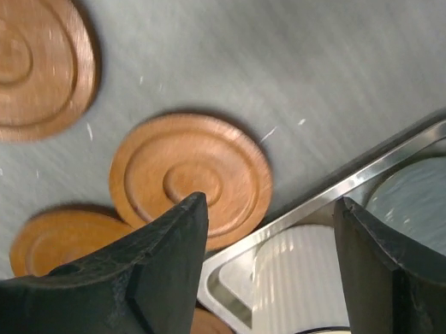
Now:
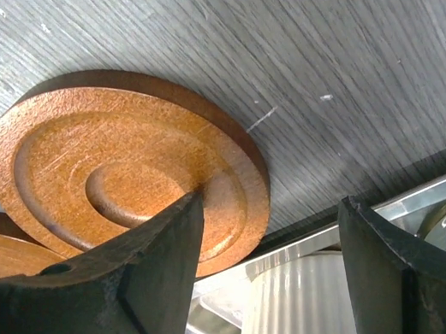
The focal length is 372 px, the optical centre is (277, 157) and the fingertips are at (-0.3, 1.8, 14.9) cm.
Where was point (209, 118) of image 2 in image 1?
[239, 135]
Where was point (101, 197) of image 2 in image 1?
[170, 186]
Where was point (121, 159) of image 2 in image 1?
[186, 160]
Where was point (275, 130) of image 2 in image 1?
[276, 141]
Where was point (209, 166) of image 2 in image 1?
[237, 164]
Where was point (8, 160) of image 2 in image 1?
[122, 162]
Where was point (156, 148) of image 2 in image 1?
[207, 153]
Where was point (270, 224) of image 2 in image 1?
[271, 201]
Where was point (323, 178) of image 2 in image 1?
[302, 170]
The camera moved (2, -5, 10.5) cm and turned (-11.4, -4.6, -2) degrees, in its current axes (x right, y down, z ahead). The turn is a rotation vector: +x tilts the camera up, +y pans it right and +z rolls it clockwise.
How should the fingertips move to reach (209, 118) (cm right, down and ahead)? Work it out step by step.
Same point in image 1: (239, 135)
Lens distortion: small
Without the rotation = (239, 135) rotated by (11.4, 4.6, 2) degrees = (270, 58)
Shift in x = 270 - 209 = 61 px
Pixels from centre = 270 - 277 = -7 px
Depth = (focal length * move right - pixels from centre * move ahead) / shift = (372 * 2 - (-7) * 10.5) / 61 = (744 - (-73.5)) / 61 = 817.5 / 61 = 13.4 cm
Right of the camera = (x - centre x) * depth / focal length = (209 - 277) * 13.4 / 372 = -2.4 cm
Down from the camera = (y - centre y) * depth / focal length = (118 - 157) * 13.4 / 372 = -1.4 cm
From the fingertips = (right, down, depth) - fingertips = (-2.4, -1.4, 13.4) - (-0.3, 1.8, 14.9) = (-2.1, -3.2, -1.5) cm
Is that point where the fingertips would close? no
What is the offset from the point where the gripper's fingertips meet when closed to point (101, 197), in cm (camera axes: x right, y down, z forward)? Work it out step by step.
Same point in image 1: (170, 186)
Lens distortion: small
Without the rotation = (170, 186) rotated by (11.4, 4.6, 2) degrees = (202, 109)
Shift in x = 202 - 101 = 101 px
Pixels from centre = 202 - 277 = -75 px
Depth = (focal length * move right - pixels from centre * move ahead) / shift = (372 * 2 - (-75) * 10.5) / 101 = (744 - (-787.5)) / 101 = 1531.5 / 101 = 15.2 cm
Right of the camera = (x - centre x) * depth / focal length = (101 - 277) * 15.2 / 372 = -7.2 cm
Down from the camera = (y - centre y) * depth / focal length = (197 - 157) * 15.2 / 372 = 1.6 cm
From the fingertips = (right, down, depth) - fingertips = (-7.2, 1.6, 15.2) - (-0.3, 1.8, 14.9) = (-6.9, -0.2, 0.3) cm
Is that point where the fingertips would close? no
